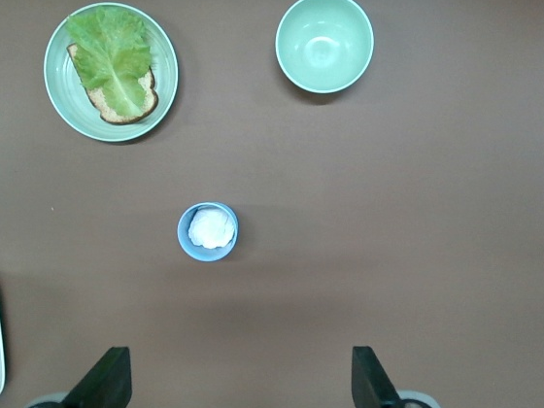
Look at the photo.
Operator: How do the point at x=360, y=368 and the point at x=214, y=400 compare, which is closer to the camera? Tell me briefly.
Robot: The nearer one is the point at x=360, y=368.
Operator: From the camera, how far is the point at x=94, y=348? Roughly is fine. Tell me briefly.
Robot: Roughly 62 centimetres.
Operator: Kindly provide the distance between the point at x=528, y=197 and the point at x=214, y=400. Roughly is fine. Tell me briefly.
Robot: The distance is about 61 centimetres.
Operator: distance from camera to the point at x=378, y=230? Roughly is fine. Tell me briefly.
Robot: The depth is 60 centimetres.
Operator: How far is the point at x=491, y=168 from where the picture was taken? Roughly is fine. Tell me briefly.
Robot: I'd say 59 centimetres.
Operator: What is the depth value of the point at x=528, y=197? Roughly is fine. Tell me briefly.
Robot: 59 centimetres from the camera.
